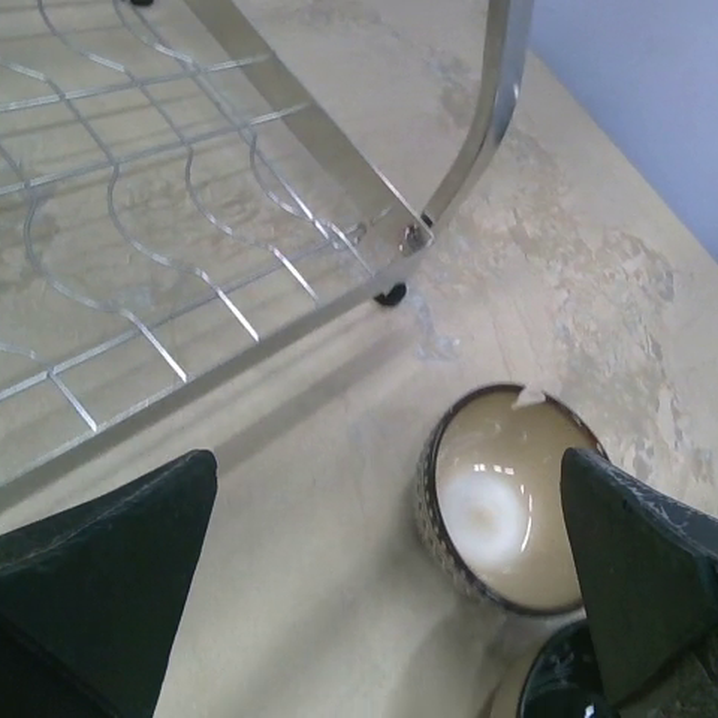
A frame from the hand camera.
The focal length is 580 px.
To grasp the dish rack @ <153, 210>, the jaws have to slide left.
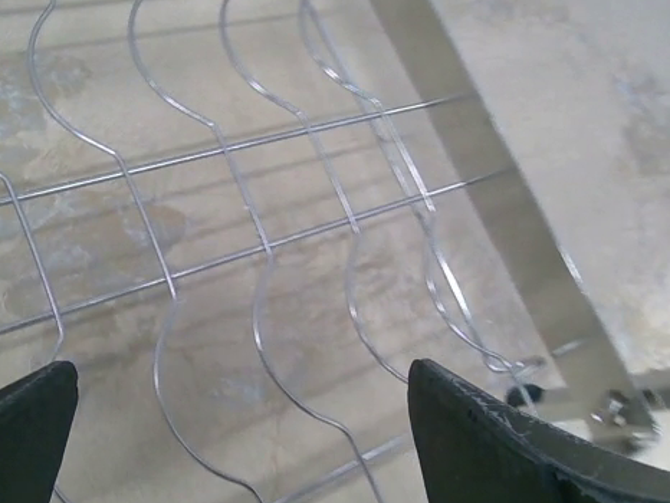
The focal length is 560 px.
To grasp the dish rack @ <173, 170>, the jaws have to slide left.
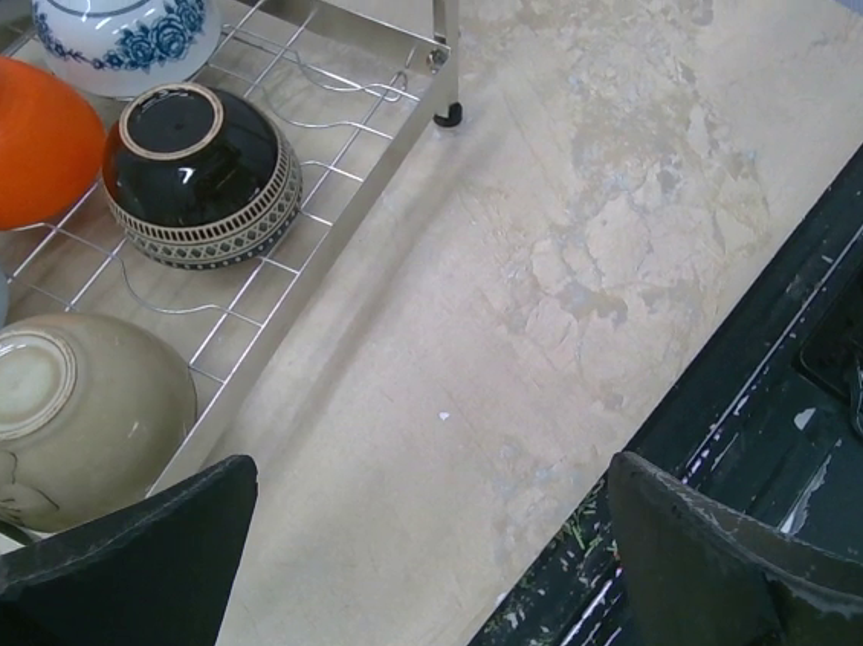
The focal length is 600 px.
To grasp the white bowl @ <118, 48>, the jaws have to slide left.
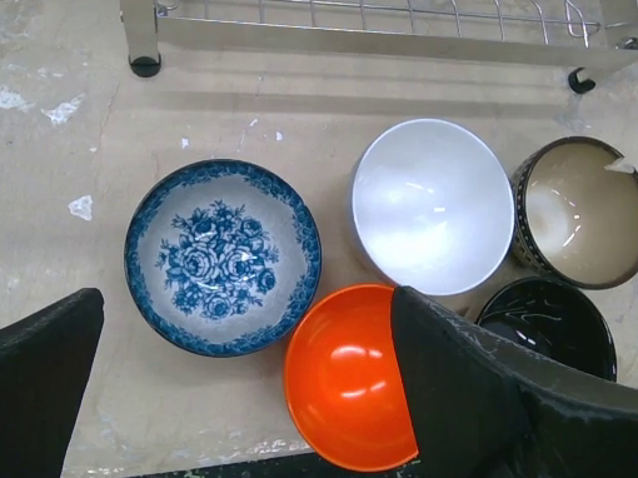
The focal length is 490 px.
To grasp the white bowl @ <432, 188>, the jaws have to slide right.
